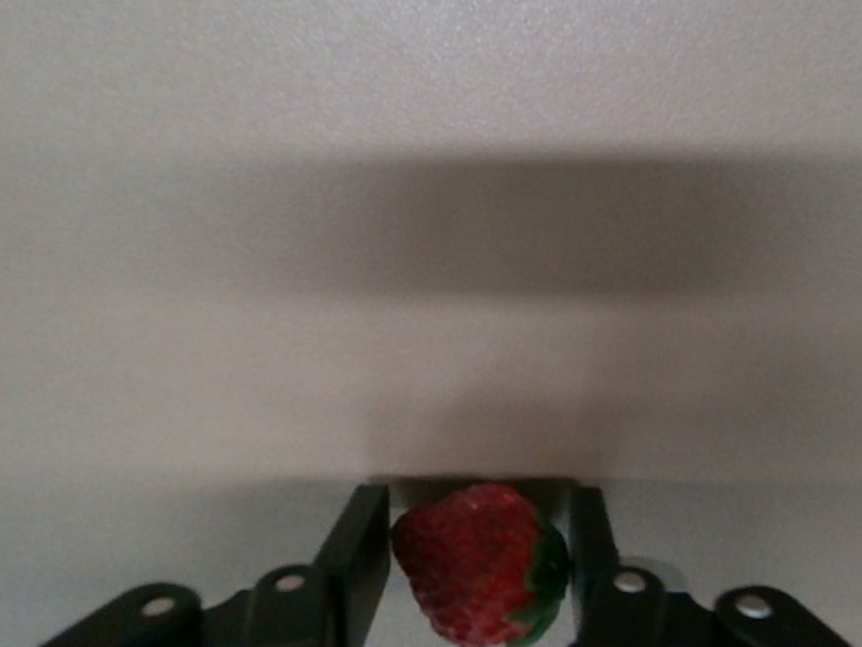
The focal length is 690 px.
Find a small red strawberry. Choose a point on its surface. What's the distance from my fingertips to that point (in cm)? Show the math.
Where the fingertips would meet: pixel (475, 525), depth: about 16.4 cm
Small red strawberry: pixel (484, 560), depth: about 13.6 cm
Forward = object depth - fingertip depth = 13.6 - 16.4 = -2.8 cm
Right of the fingertips: about 0.3 cm
Down from the fingertips: about -0.4 cm
Straight-line distance = sqrt(forward^2 + right^2 + down^2) = sqrt((-2.8)^2 + 0.3^2 + (-0.4)^2) = 2.8 cm
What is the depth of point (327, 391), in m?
0.149
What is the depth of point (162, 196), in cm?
13.9
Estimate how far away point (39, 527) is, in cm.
16.1
